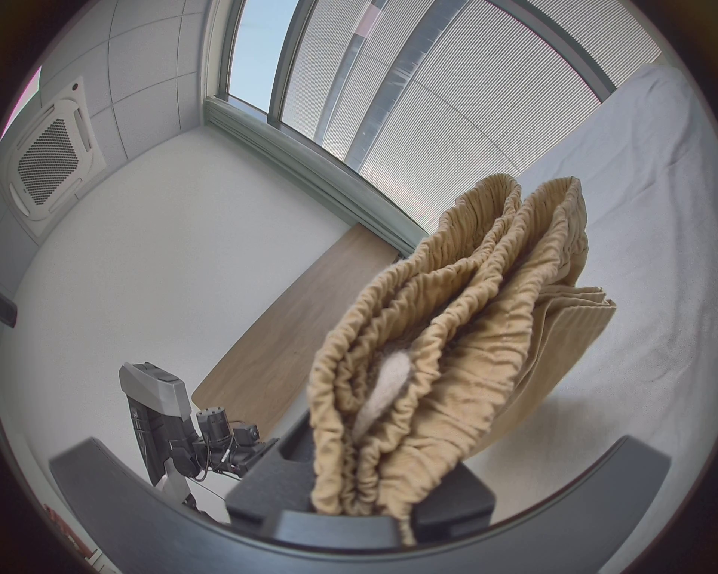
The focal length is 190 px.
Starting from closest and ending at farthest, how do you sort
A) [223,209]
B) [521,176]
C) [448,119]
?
[521,176] < [448,119] < [223,209]

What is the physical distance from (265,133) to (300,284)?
123.1 cm

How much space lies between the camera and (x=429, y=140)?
0.898m

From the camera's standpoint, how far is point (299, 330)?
0.974m

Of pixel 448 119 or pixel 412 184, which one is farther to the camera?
pixel 412 184

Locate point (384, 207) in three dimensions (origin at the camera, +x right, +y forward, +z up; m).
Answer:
(0.177, 1.231, 0.526)

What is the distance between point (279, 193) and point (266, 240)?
457 millimetres

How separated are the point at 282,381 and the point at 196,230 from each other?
1055mm

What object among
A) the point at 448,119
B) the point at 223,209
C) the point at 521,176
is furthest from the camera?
the point at 223,209

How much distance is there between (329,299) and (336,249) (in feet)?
1.181

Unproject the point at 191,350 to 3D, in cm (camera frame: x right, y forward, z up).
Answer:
(-82.1, 74.5, -31.4)

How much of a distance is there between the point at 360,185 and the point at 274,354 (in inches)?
44.99

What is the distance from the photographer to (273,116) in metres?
1.202

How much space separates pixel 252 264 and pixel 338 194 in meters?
0.746

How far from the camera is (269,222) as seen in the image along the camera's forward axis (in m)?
1.212

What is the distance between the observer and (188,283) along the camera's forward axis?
0.863 m

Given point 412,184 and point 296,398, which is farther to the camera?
point 412,184

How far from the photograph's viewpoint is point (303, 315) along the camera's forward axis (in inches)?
39.88

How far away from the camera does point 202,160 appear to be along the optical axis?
1.161 meters

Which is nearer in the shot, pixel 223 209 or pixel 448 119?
pixel 448 119

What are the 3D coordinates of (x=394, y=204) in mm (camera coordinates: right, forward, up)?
(258, 1307, 584)

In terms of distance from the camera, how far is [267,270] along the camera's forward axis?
1.084 meters

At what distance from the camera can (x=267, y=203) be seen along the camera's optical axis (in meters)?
1.264
